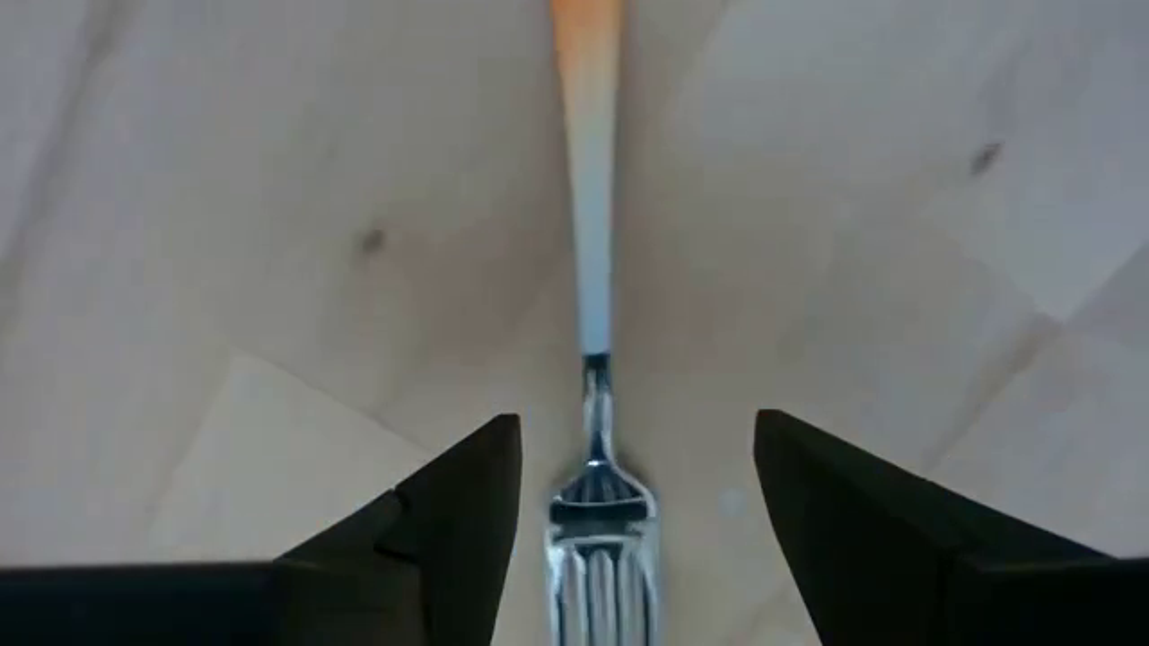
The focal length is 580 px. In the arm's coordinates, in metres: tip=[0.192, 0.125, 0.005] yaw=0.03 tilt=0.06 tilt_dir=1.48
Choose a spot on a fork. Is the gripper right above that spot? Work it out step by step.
Fork: pixel (596, 431)
Where the gripper would land: (626, 402)
Gap right in the picture ≈ -0.006 m
Gap up in the picture ≈ -0.007 m
Picture right, in the arm's axes = (cos(yaw), sin(yaw)) = (cos(0.03), sin(0.03)) = (1.000, 0.030)
Picture up, in the arm's axes = (-sin(yaw), cos(yaw)) = (-0.030, 1.000)
Move = gap right · picture right + gap up · picture up = -0.006 · (1.000, 0.030) + (-0.007) · (-0.030, 1.000) = (-0.006, -0.007) m
New position = tip + move = (0.192, 0.125) + (-0.006, -0.007) = (0.186, 0.118) m
Length of the move = √((-0.006)² + (-0.007)²) = 0.009 m
Lined up (within 0.02 m)? 0.009 < 0.02, so yes
